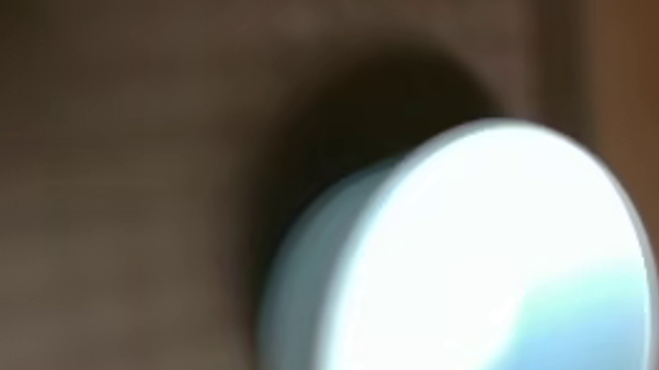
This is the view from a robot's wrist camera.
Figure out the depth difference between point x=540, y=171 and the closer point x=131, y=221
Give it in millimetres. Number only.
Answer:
40
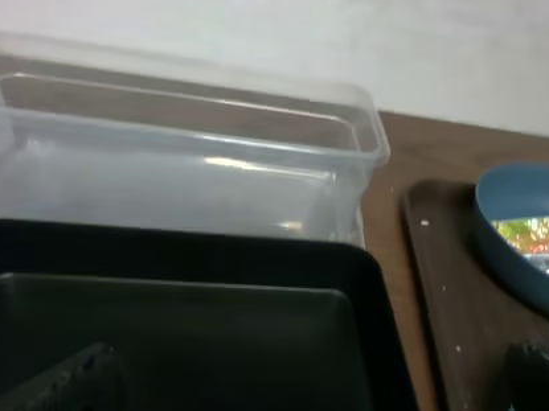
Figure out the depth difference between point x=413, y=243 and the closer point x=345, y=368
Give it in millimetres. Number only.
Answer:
98
